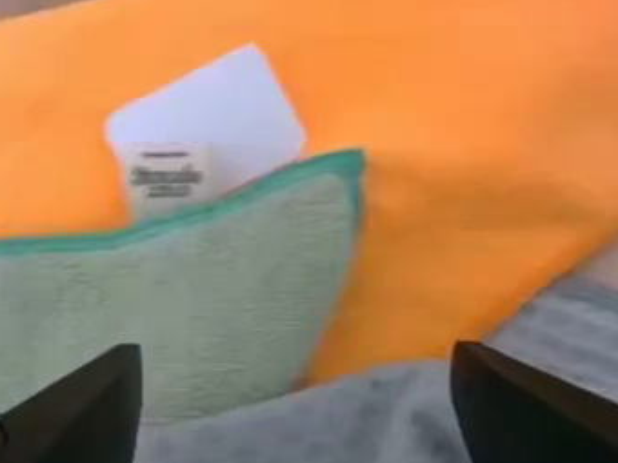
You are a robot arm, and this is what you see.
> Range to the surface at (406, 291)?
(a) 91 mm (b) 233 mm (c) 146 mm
(c) 146 mm
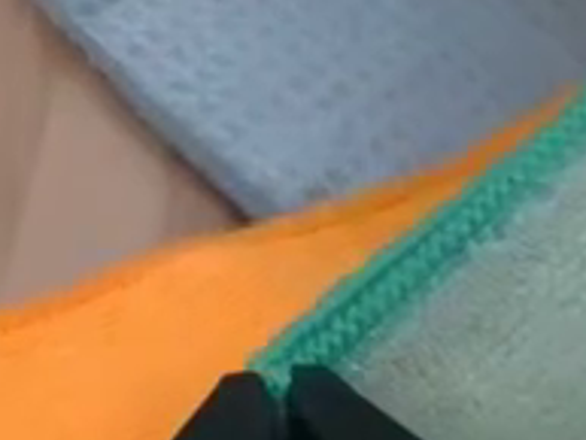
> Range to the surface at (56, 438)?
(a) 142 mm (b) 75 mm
(a) 142 mm
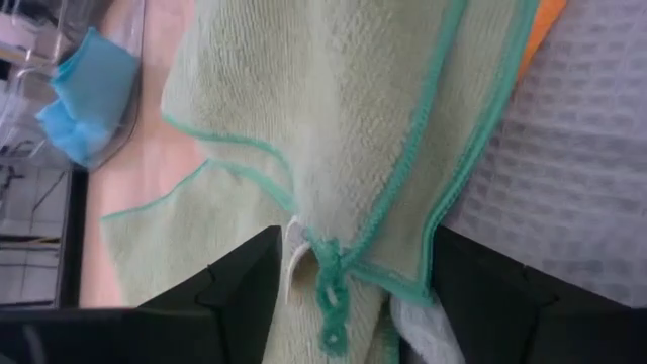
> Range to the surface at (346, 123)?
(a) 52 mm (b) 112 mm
(b) 112 mm
